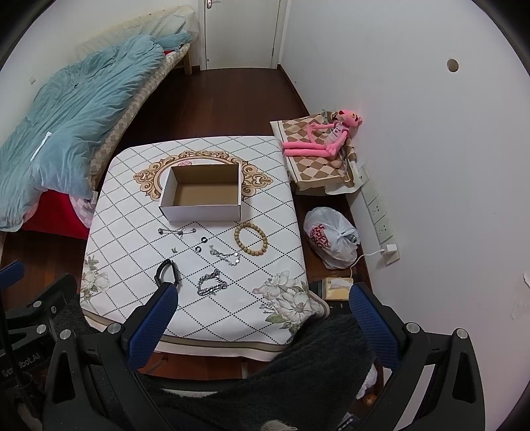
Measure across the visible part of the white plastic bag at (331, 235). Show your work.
Actual size ≈ 31.4 cm
Endpoints: (313, 208), (352, 264)
Size in the image = √((352 - 313)² + (264 - 208)²) = 68 px
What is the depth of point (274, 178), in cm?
54.9
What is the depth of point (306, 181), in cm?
85.5
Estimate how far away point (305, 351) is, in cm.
32.0
